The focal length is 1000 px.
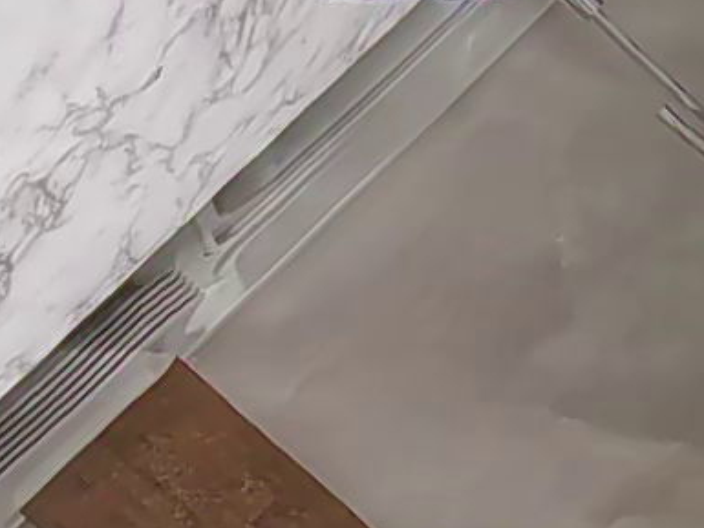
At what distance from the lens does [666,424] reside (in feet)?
2.728

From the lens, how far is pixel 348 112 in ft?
2.897

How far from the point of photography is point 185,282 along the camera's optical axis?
2.517ft

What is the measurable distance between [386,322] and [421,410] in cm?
7.7

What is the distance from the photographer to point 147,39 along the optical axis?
0.419 meters

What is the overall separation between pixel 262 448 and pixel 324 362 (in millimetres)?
88

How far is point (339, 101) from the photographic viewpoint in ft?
2.887

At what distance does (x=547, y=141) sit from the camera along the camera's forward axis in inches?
36.48

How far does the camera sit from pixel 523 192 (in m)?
0.896

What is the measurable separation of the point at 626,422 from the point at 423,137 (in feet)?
0.976

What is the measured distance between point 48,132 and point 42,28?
7.5cm

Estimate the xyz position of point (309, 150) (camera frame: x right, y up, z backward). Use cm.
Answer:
(-3.8, 9.3, -85.8)

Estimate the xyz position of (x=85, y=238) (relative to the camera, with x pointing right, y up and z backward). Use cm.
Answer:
(-15.1, 1.3, -55.7)

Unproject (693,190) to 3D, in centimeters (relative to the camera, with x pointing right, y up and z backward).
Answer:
(30.9, 6.3, -95.2)

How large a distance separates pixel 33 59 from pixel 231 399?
436 mm

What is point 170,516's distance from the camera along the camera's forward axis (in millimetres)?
691

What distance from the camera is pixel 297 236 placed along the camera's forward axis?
823 mm
